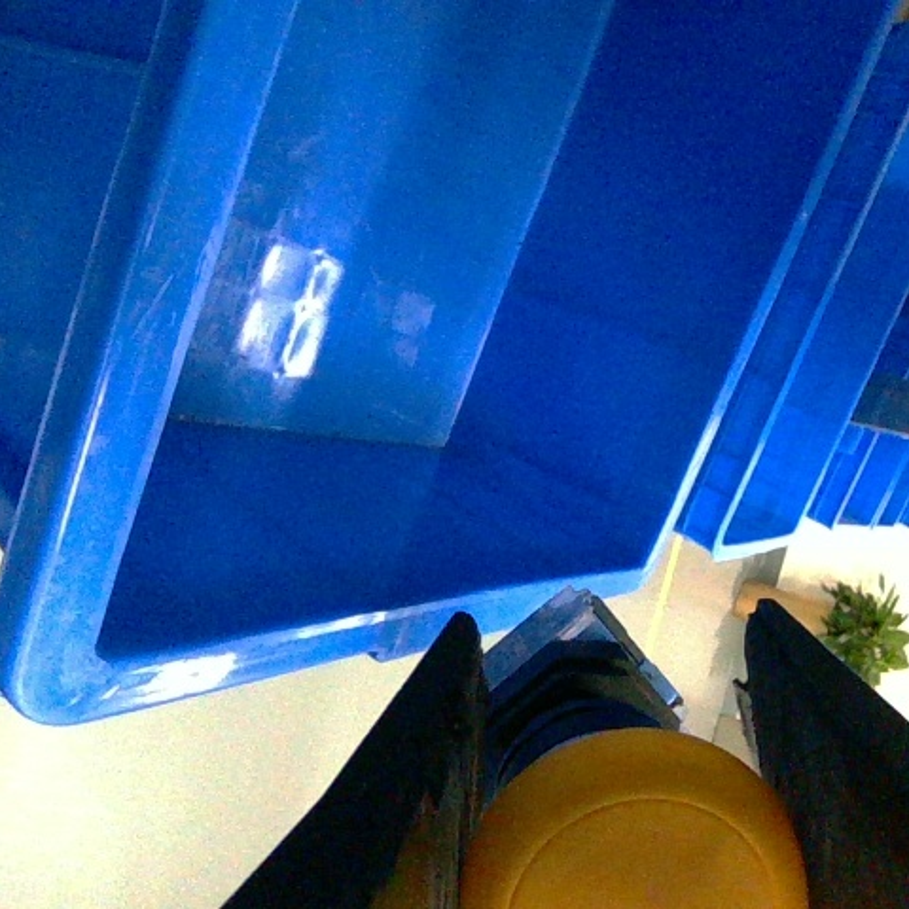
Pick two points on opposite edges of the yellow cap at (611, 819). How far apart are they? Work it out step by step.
Physical size ~ 3.1 cm
Endpoints: (483, 819), (786, 819)
Size in the image = 786 - 483 = 303 px
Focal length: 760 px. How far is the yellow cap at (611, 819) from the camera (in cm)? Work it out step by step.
Distance from the camera = focal length * physical size / size in the image = 760 * 3.1 / 303 = 7.8 cm
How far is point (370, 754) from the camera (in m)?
0.070
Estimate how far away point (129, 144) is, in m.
0.133
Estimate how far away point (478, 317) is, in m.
0.484
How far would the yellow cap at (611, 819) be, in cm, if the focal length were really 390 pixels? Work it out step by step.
Distance from the camera = focal length * physical size / size in the image = 390 * 3.1 / 303 = 4.0 cm
